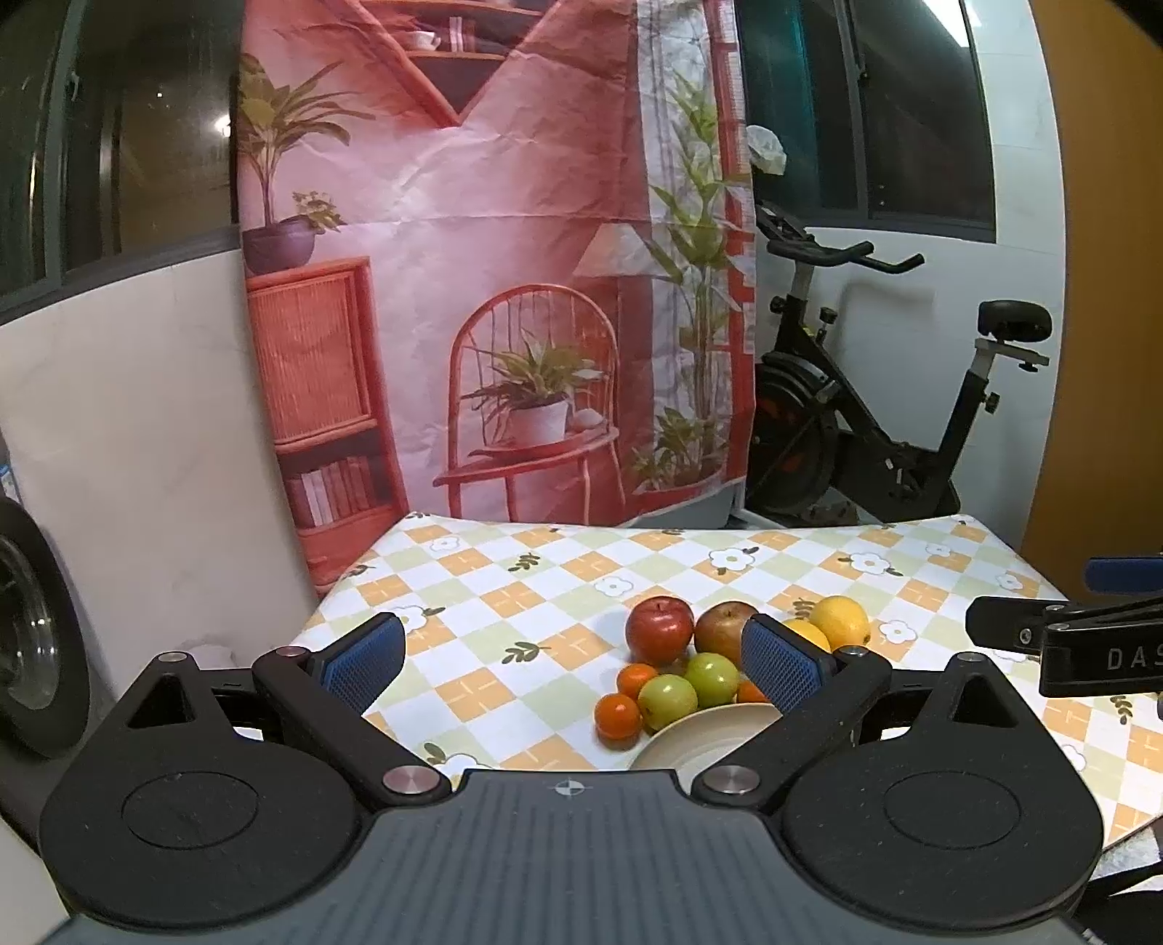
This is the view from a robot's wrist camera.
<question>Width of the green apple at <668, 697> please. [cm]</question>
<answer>4.4 centimeters</answer>
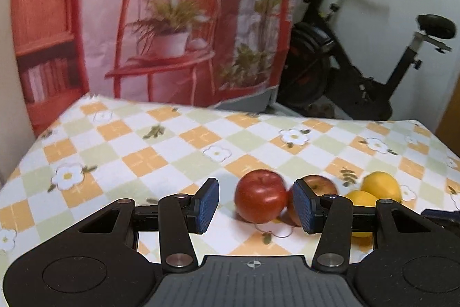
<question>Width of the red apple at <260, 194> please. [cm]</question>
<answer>5.8 centimeters</answer>
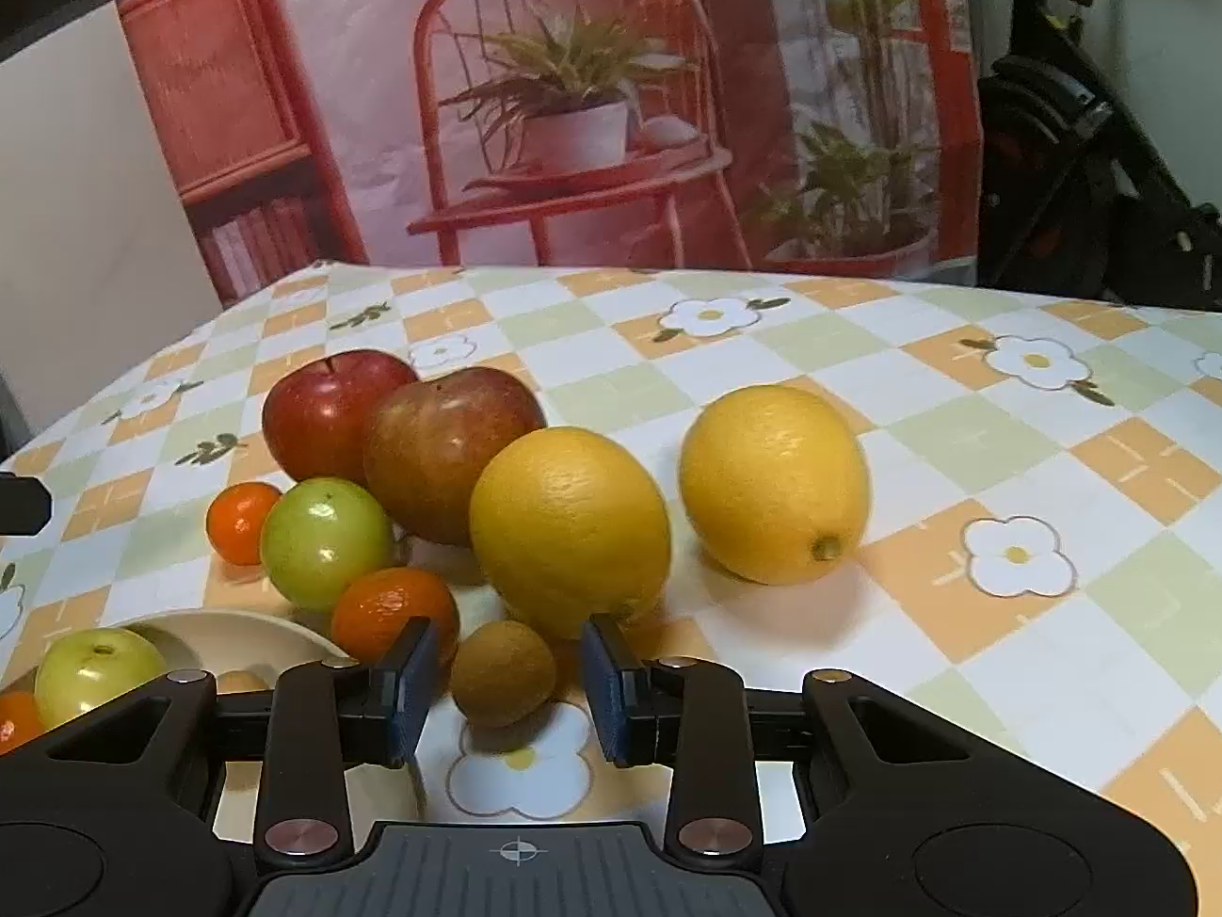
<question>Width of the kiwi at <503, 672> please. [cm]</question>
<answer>2.8 centimeters</answer>
